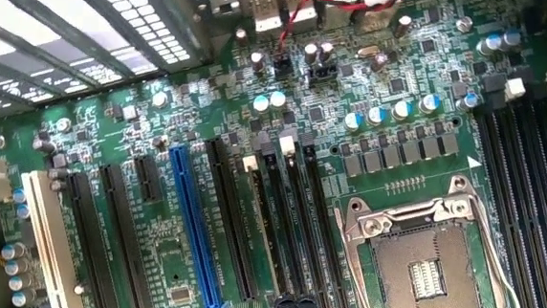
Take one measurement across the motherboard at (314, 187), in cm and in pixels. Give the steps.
Physical size ~ 27.8 cm
Opposite edges: (14, 189), (523, 187)
Size in the image = sqrt((523 - 14)**2 + (189 - 187)**2) = 509 px
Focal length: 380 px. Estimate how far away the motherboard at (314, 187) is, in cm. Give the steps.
Distance = focal length * physical size / size in the image = 380 * 27.8 / 509 = 20.8 cm
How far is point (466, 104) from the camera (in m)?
0.192
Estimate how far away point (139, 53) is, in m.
0.181
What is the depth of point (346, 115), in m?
0.205
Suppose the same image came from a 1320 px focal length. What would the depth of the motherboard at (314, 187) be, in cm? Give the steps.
Distance = focal length * physical size / size in the image = 1320 * 27.8 / 509 = 72.1 cm
